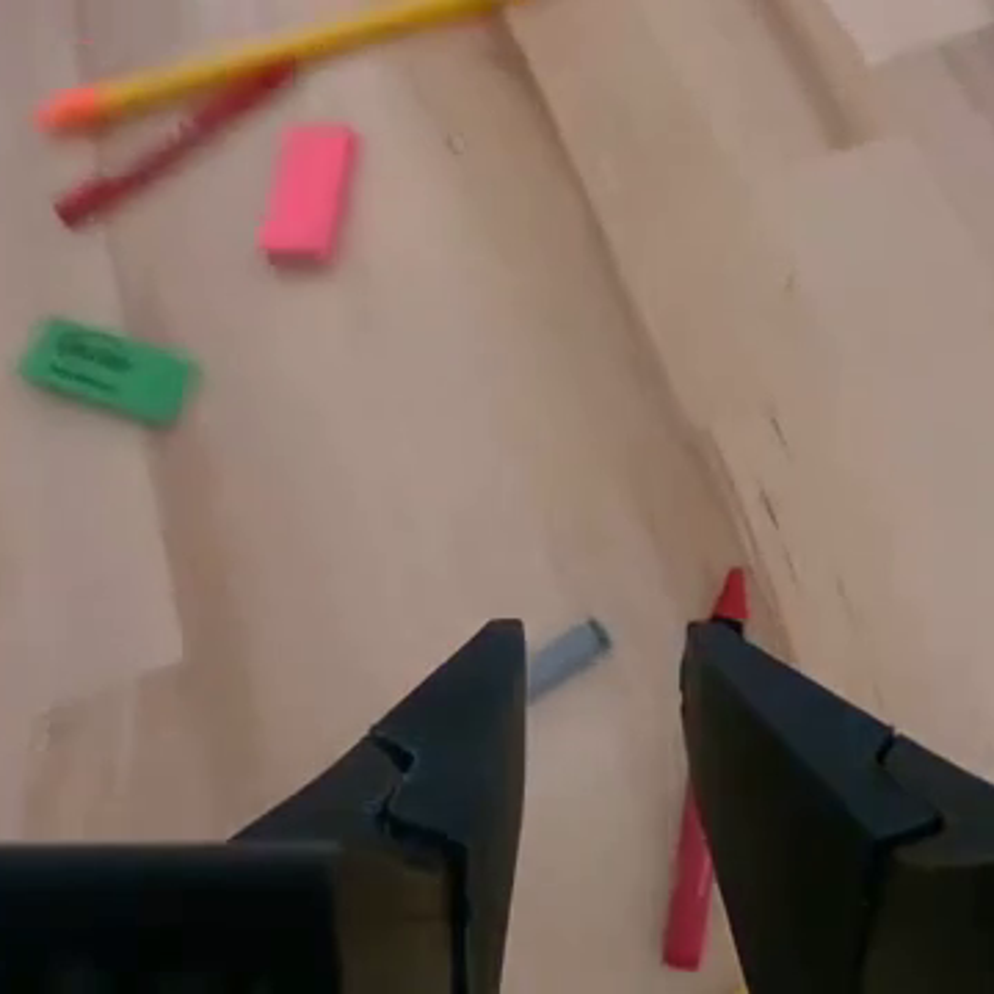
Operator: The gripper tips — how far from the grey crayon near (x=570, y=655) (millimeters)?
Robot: 104 mm.
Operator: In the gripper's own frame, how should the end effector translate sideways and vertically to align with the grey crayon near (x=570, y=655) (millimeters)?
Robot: Left 1 mm / down 52 mm.
